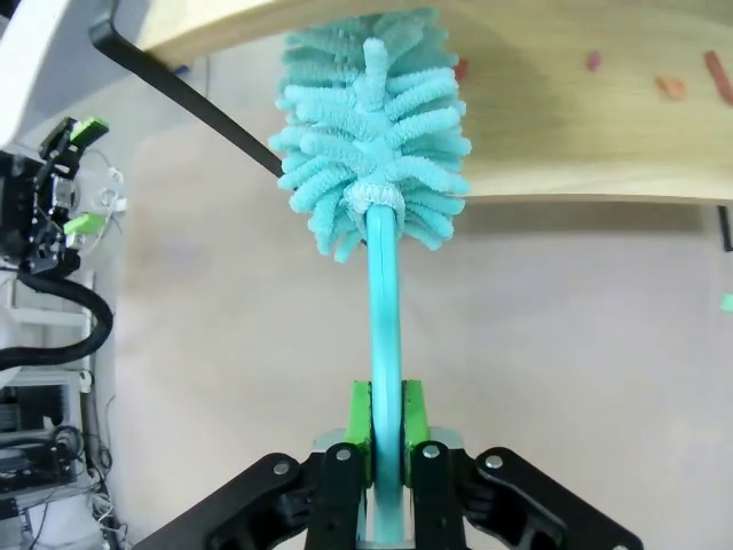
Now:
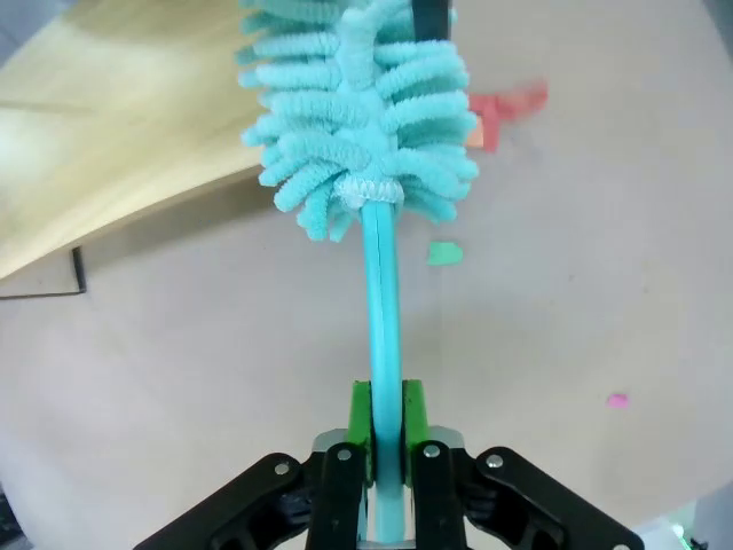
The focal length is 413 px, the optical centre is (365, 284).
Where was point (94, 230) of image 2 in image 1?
[609, 196]
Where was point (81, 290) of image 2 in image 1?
hidden
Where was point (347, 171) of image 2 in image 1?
moved
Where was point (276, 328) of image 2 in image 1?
[605, 336]
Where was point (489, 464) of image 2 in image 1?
on the gripper
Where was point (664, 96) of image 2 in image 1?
out of view
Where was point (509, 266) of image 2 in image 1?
out of view
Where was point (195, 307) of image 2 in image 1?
[531, 301]
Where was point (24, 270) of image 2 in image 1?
[474, 203]
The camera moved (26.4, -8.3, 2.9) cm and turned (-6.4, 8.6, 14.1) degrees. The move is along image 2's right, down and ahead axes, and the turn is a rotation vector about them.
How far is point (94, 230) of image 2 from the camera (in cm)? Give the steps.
Match in image 1: (609, 196)
Lens distortion: too large to triangulate
Estimated depth ~ 21.0 cm
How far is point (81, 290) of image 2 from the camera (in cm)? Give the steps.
Match in image 1: hidden, so can't triangulate
Estimated depth ~ 39.7 cm
